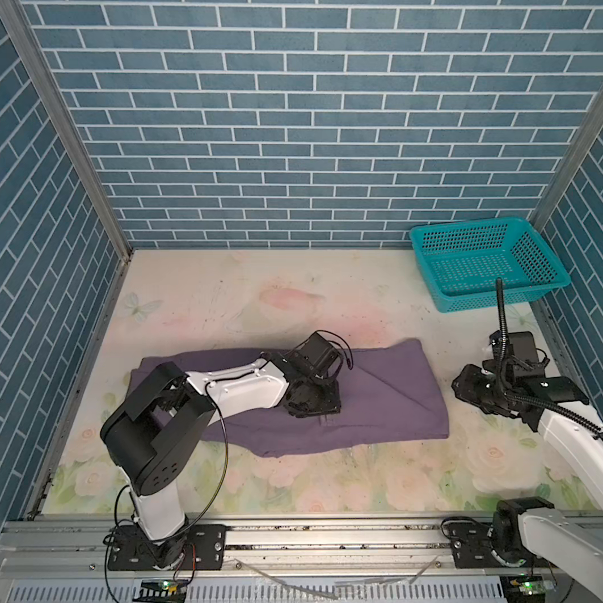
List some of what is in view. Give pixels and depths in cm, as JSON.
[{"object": "white slotted cable duct", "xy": [348, 591], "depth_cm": 71.5}]
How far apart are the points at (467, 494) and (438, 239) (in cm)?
65.5
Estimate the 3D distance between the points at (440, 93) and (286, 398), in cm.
72.9
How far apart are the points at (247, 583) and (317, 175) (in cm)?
88.0
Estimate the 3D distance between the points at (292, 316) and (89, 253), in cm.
56.0
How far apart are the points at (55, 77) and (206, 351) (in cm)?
67.9
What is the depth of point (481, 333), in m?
1.062
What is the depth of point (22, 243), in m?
0.825
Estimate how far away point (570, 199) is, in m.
1.066
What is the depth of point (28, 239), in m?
0.843
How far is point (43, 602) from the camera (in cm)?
70.5
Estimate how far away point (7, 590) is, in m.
0.716
